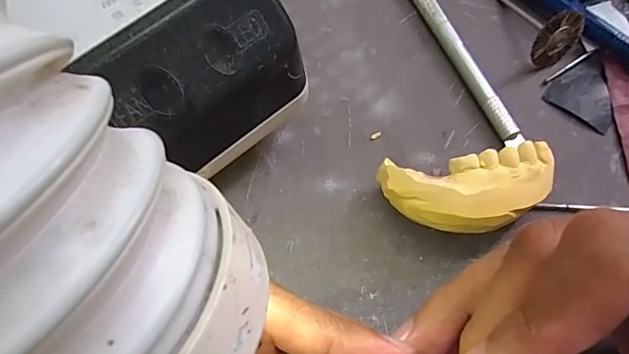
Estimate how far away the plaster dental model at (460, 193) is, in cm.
17.2
